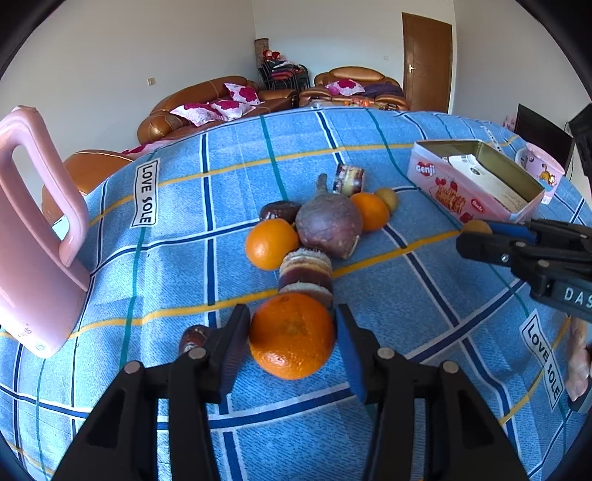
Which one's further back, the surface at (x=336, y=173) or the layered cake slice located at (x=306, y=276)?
surface at (x=336, y=173)

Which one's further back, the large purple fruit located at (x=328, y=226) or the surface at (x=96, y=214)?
surface at (x=96, y=214)

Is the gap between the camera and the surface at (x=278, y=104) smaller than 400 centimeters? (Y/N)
Y

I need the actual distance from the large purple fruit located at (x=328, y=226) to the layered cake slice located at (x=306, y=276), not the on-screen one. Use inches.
1.5

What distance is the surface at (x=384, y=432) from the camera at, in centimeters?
4.2

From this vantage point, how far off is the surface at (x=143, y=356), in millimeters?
123

